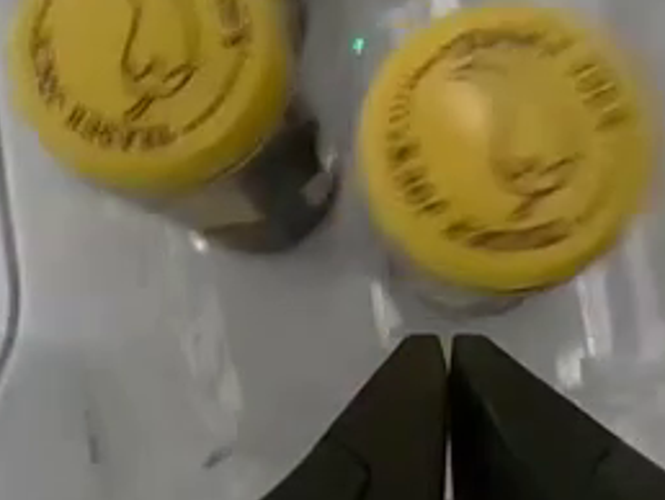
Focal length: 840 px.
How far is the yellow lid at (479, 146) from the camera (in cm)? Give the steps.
True size ≈ 4.6 cm
Endpoints: (359, 146), (655, 146)
Apparent size = 655 - 359 = 296 px
Distance = focal length * true size / apparent size = 840 * 4.6 / 296 = 13.1 cm
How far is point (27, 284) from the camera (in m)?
0.25
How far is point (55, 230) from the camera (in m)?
0.25
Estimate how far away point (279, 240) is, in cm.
23.7
